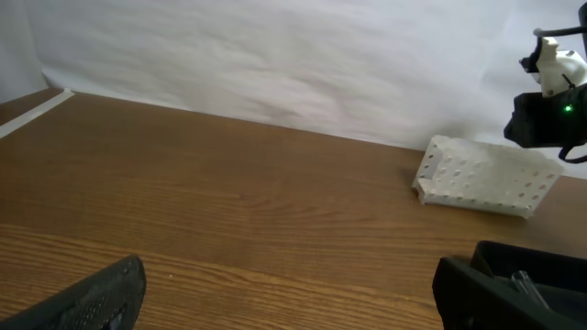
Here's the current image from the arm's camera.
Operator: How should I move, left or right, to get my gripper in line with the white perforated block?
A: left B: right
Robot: B
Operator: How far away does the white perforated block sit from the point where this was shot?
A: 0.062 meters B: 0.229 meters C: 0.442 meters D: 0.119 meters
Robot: C
